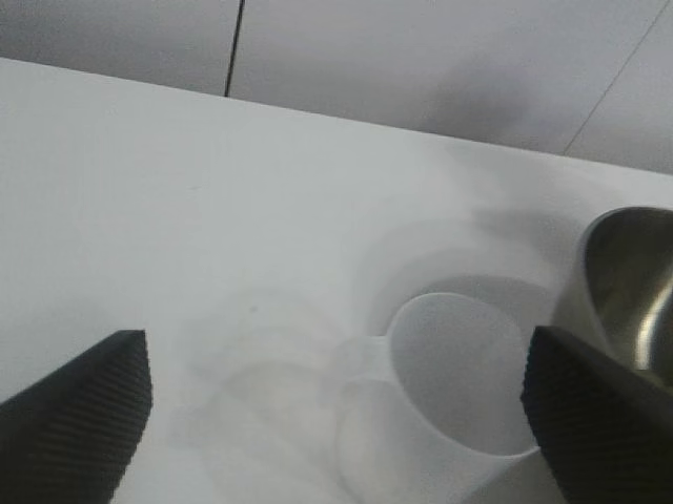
Find the depth of the spot at pixel (522, 247). Roughly is fine.
43 cm
is the spot at pixel (92, 318) more distant from the lens than the spot at pixel (64, 203)
Reply YES or NO.
NO
What's the distance from my viewpoint to the spot at pixel (322, 327)? Roughly is fine.
31 cm
camera to the spot at pixel (249, 253) distance pls
Roughly is fine.
34 cm
how far is it the spot at pixel (119, 338) to the spot at pixel (249, 253)
Roughly is fine.
23 cm
Give an estimate of the distance between the spot at pixel (322, 327) and the spot at pixel (64, 203). Roughly is fine.
17 cm
How far back is the spot at pixel (649, 361) relative to the spot at pixel (119, 338), as seen by the camera? Roughly is fine.
25 cm
Estimate the real-world distance between the spot at pixel (649, 361) and the spot at pixel (92, 318). Roughly is fine.
34 cm
